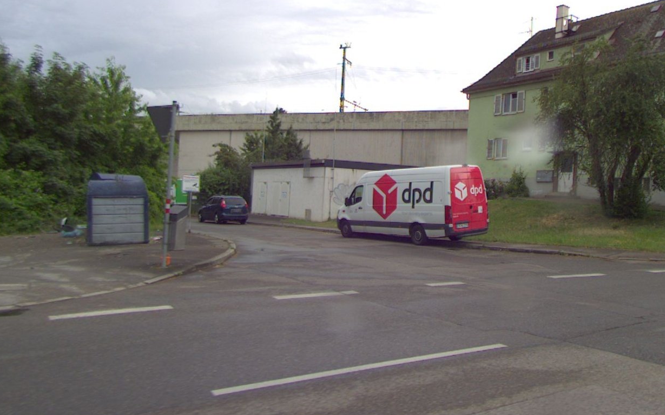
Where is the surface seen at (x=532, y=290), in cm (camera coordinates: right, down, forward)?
(335, 134, 880)

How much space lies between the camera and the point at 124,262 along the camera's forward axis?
1042 centimetres

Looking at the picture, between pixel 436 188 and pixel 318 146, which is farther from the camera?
pixel 318 146

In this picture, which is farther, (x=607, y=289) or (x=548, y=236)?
(x=548, y=236)

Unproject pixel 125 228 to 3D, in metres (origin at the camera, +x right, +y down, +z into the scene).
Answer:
(-5.52, 0.54, 14.49)

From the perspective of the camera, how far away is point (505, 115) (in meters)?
35.0

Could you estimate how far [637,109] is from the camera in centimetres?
1923

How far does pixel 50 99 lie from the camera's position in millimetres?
20623

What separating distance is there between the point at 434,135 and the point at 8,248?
141 feet

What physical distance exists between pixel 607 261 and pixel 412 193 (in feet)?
22.0

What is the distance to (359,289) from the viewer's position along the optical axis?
8717 mm

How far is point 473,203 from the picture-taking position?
17.5m

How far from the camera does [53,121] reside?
20849 mm

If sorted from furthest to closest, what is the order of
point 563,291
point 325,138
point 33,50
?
point 325,138 → point 33,50 → point 563,291

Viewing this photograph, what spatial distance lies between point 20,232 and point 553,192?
27131mm

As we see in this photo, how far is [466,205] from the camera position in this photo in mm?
17236

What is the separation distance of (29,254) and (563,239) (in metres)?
14.9

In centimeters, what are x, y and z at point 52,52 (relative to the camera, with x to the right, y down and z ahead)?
(-1172, -628, 2268)

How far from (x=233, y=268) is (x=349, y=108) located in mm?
45352

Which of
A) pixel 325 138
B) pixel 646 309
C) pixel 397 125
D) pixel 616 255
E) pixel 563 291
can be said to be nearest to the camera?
pixel 646 309

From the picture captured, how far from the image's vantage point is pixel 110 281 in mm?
8949

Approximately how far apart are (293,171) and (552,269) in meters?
24.7

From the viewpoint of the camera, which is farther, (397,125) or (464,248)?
(397,125)
